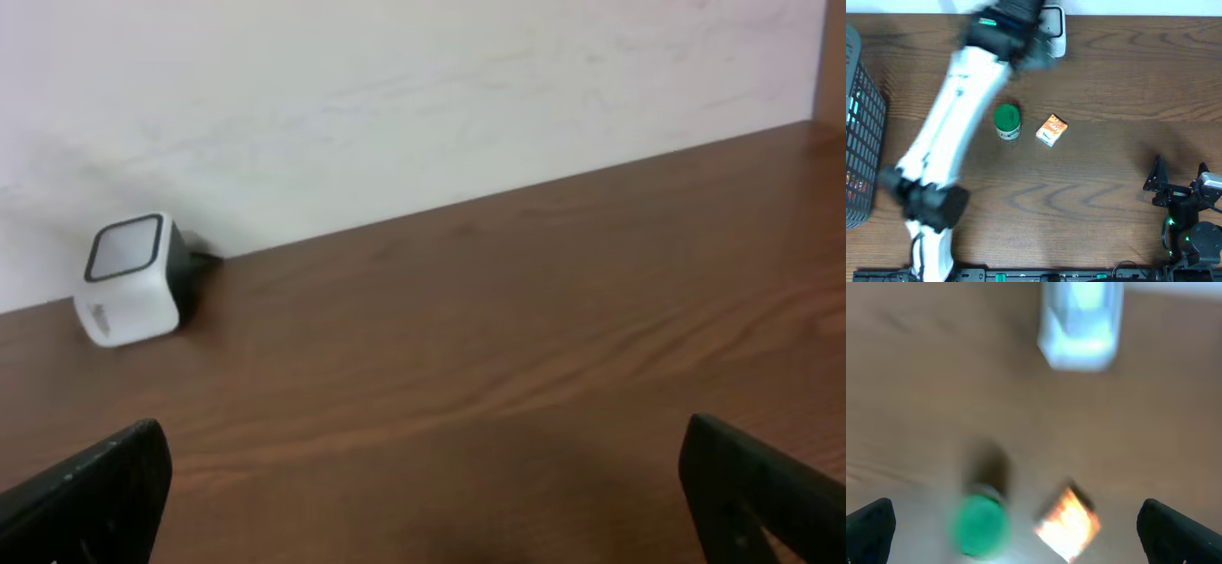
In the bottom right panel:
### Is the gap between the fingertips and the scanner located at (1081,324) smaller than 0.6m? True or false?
true

